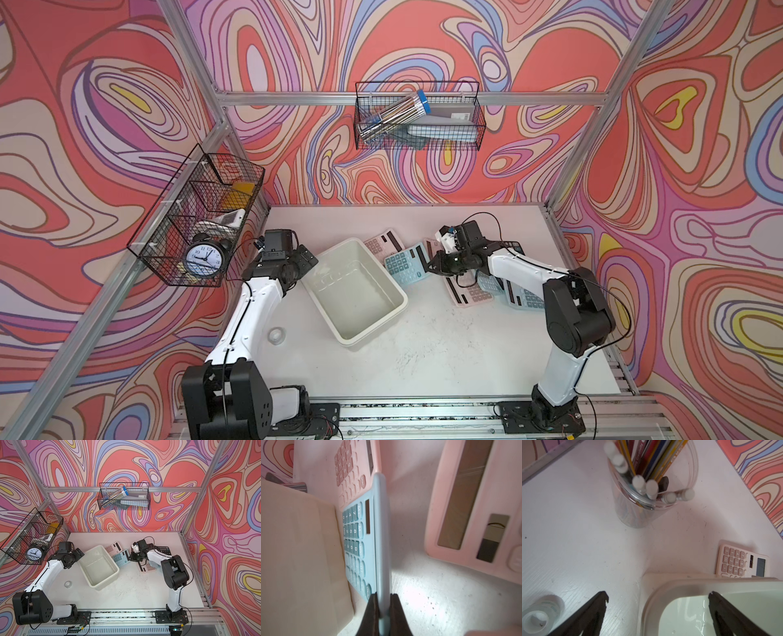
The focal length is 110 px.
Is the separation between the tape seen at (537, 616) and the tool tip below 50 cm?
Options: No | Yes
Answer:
Yes
